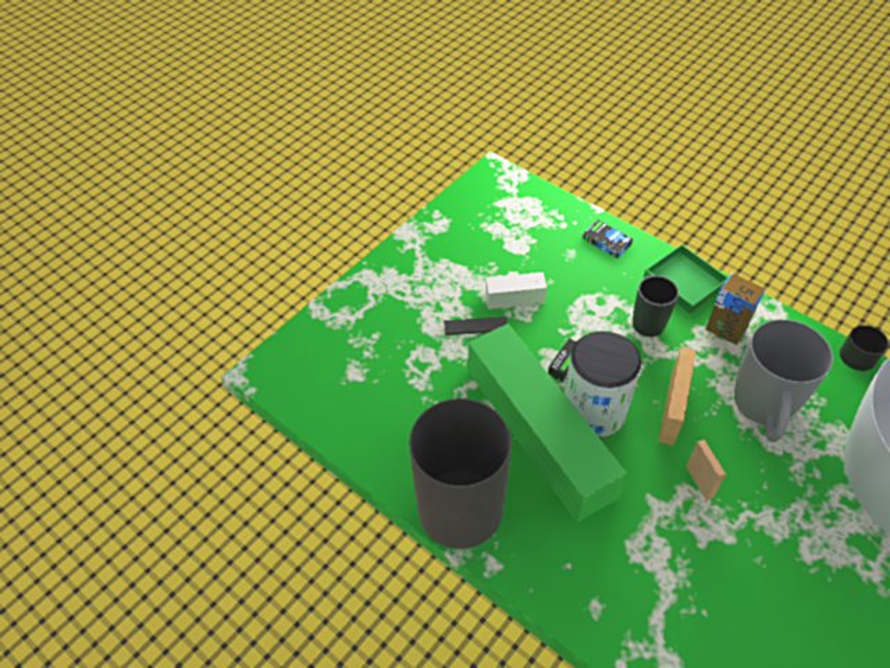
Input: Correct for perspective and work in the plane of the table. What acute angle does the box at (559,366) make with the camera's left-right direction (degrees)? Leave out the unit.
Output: 56
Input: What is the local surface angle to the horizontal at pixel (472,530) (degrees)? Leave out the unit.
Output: 89
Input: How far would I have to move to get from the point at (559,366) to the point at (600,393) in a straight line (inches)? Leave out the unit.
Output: 4.6
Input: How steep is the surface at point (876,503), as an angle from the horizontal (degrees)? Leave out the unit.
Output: 82
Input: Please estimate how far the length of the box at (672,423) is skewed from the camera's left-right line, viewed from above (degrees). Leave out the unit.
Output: 71
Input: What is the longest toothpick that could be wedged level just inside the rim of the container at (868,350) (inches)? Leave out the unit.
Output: 1.6
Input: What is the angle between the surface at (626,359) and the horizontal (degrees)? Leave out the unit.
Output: 0
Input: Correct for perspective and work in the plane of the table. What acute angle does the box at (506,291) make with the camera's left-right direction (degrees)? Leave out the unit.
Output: 7
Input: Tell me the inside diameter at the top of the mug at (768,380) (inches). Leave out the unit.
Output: 3.2
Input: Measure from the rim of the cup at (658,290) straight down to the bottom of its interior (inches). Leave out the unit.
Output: 2.5
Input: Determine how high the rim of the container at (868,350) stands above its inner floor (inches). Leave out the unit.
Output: 1.2
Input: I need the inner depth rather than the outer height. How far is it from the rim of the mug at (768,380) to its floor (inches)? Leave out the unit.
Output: 3.6
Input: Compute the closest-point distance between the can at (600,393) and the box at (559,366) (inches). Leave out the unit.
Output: 0.6
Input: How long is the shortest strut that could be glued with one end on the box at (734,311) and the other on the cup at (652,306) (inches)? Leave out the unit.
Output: 1.8
